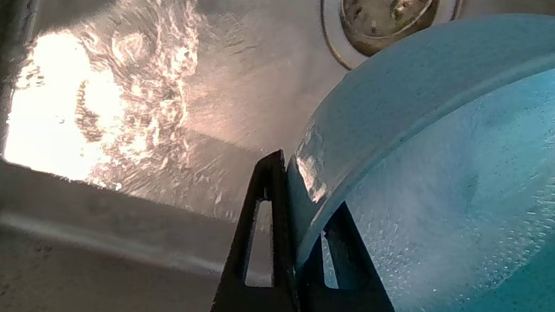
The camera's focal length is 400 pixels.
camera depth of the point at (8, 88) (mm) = 249
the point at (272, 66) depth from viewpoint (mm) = 293
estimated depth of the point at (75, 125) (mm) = 270
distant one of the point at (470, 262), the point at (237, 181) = point at (237, 181)
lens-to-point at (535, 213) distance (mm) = 177
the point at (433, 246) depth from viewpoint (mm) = 184
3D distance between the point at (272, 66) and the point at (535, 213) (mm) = 186
